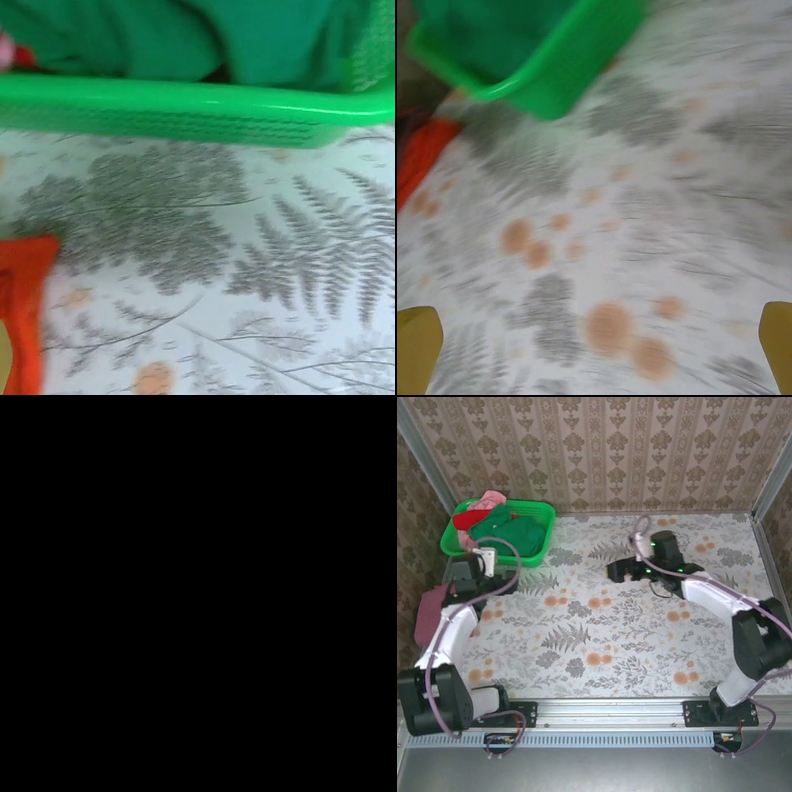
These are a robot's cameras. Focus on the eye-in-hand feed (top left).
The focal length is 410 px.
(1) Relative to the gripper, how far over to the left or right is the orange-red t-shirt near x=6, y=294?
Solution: 10.8 centimetres left.
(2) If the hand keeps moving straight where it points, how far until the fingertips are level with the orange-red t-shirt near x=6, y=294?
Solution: 10.0 centimetres.
